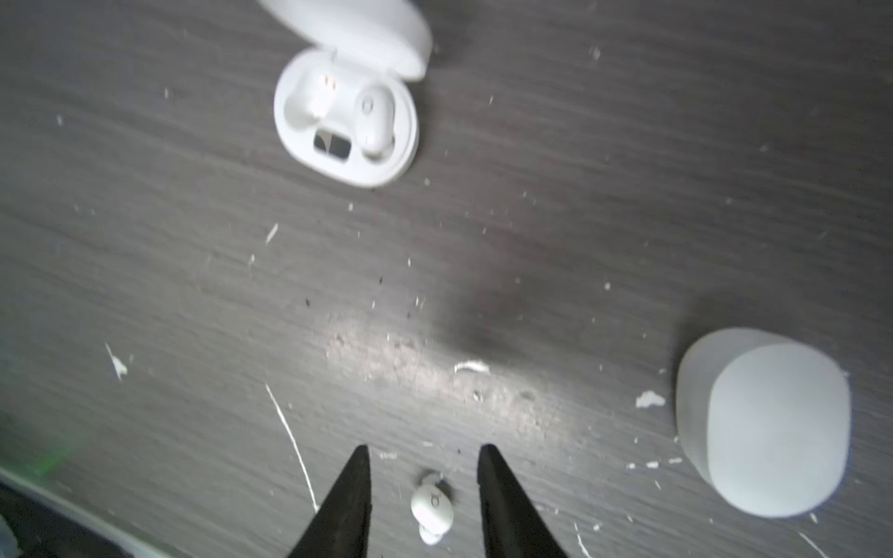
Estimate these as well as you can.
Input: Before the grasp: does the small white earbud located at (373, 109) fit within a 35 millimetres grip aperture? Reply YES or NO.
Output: YES
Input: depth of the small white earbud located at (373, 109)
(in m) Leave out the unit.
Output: 0.111
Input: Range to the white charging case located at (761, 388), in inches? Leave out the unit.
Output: 4.0
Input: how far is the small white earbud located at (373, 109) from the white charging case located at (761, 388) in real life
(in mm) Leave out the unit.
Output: 158
